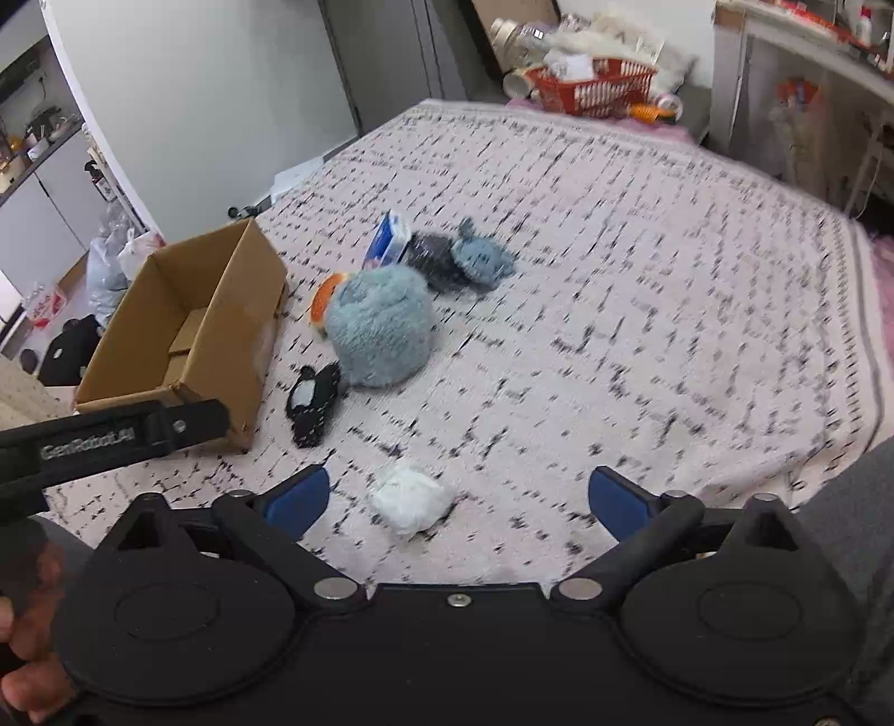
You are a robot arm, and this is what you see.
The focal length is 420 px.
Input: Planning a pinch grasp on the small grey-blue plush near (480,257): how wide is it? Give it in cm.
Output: 5.3 cm.
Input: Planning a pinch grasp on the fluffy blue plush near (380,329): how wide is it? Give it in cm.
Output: 7.9 cm.
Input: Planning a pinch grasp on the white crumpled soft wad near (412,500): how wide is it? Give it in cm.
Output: 4.5 cm.
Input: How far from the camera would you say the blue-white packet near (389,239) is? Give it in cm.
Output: 33.3 cm.
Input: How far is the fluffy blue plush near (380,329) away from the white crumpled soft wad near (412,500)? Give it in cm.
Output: 11.3 cm.
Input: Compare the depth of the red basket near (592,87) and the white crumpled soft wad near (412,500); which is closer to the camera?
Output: The white crumpled soft wad.
